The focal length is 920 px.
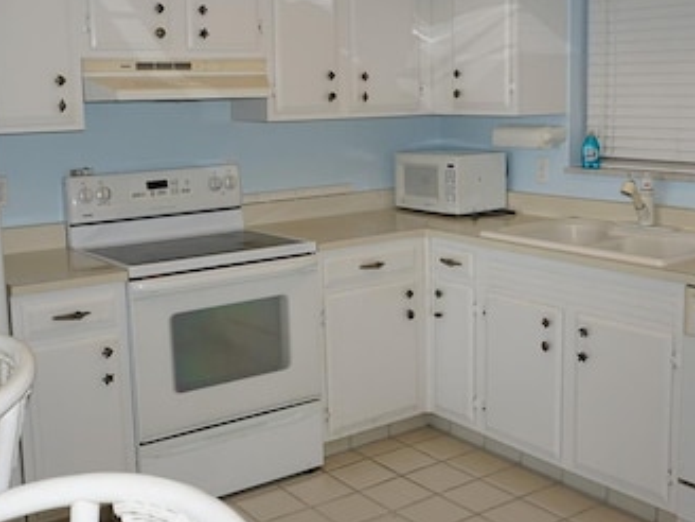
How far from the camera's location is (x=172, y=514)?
1170 millimetres

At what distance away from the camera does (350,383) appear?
3.86 m

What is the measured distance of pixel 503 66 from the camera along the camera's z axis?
12.9ft

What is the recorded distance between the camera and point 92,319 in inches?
125

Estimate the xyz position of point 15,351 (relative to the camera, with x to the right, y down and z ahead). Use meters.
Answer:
(-0.66, 0.18, 1.85)

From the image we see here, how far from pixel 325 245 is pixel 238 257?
0.41 m

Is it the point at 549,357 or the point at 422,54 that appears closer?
the point at 549,357

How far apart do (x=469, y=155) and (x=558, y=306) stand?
100 centimetres

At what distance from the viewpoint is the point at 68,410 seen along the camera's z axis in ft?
10.4

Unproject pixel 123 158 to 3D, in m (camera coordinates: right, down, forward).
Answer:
(-0.93, -0.43, 3.80)

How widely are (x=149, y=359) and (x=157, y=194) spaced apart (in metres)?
0.78

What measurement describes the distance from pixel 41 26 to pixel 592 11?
7.58 ft

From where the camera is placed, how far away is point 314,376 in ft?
12.2

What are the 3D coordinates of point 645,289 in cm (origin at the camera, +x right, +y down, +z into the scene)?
(100, 9, 311)

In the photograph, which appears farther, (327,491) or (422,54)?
(422,54)

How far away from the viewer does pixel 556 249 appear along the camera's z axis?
3.37 meters

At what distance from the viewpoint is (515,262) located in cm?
357

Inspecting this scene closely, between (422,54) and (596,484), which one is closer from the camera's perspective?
(596,484)

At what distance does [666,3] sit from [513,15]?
2.01 ft

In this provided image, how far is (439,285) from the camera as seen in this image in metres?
3.97

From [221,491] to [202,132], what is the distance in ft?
4.94
